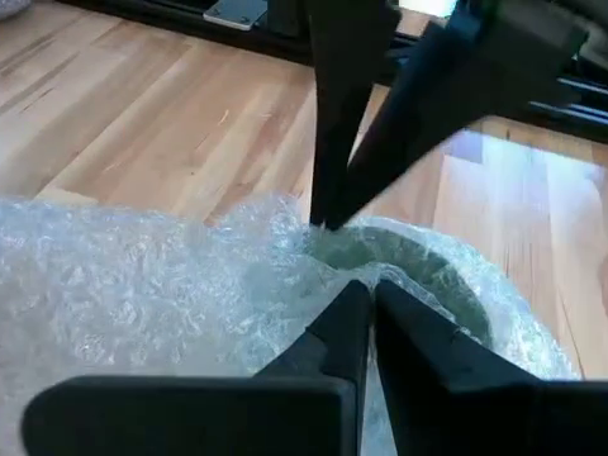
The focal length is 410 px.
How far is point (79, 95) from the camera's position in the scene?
0.36m

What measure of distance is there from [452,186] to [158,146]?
233mm

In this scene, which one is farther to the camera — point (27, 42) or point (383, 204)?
point (27, 42)

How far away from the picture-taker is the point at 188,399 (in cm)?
3.5

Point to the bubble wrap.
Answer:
(114, 285)

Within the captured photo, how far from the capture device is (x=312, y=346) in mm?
69

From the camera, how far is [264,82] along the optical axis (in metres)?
0.39

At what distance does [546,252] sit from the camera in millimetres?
280

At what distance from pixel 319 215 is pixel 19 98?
33.2cm

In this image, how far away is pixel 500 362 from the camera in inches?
2.41

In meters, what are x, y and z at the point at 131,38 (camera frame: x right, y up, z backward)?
(-0.177, 0.194, -0.433)

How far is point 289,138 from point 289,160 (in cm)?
2.6

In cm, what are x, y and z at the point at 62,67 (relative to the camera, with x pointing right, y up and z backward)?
(-22.1, 14.7, -39.1)

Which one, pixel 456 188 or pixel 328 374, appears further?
pixel 456 188

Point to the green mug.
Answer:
(423, 272)

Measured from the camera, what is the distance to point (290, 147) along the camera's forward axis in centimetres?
33.6

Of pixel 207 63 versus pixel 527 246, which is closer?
pixel 527 246

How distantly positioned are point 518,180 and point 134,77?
1.151ft

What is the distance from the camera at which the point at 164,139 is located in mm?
333
